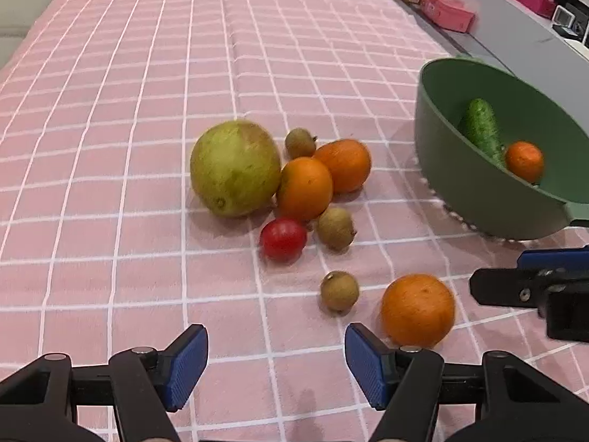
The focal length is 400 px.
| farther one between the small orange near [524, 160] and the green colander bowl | the small orange |
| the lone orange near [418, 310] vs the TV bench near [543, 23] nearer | the lone orange |
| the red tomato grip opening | 2.9 cm |
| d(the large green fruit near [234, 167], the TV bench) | 185.2 cm |
